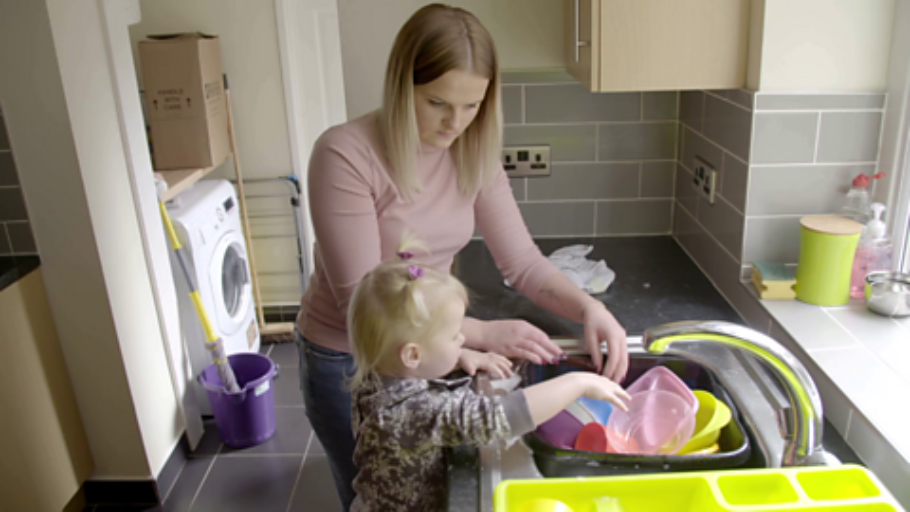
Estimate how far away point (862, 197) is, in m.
1.605
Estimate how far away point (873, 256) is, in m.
1.574
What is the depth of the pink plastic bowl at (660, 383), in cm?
121.7
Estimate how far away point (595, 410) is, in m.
1.210
